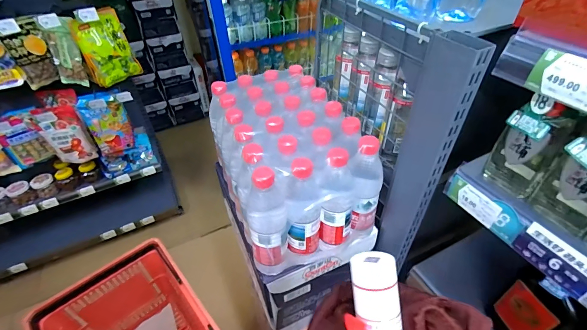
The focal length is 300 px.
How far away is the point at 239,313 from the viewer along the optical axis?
1.724 m

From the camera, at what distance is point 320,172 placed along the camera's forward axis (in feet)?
1.521

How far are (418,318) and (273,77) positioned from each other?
57.5 centimetres

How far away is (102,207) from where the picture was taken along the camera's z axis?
1.731m

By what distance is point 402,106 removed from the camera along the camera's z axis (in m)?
0.498

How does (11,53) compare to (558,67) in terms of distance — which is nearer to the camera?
(558,67)

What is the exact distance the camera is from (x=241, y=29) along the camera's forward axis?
1480mm

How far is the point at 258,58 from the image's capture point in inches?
63.79

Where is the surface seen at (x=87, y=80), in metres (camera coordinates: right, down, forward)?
(-0.865, -0.354, 1.273)

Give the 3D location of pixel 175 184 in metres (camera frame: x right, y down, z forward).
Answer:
(-0.762, 0.127, 1.955)

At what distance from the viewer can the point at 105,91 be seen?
1.315 metres

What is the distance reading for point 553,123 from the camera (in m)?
0.340

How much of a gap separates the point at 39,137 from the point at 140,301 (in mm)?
963

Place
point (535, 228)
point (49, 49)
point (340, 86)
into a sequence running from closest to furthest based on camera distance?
1. point (535, 228)
2. point (340, 86)
3. point (49, 49)

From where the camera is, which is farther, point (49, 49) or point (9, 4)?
point (49, 49)

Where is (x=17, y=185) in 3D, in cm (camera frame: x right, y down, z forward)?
(-131.0, 9.5, 143.7)

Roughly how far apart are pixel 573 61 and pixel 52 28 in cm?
148.3

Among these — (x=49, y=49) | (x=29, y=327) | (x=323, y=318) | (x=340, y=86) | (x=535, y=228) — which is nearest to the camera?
(x=323, y=318)

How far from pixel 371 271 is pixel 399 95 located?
35.1cm

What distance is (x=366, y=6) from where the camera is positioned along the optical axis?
1.547 feet

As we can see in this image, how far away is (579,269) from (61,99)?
1832mm

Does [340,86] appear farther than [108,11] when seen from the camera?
No

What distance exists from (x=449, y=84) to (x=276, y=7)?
134.8 centimetres
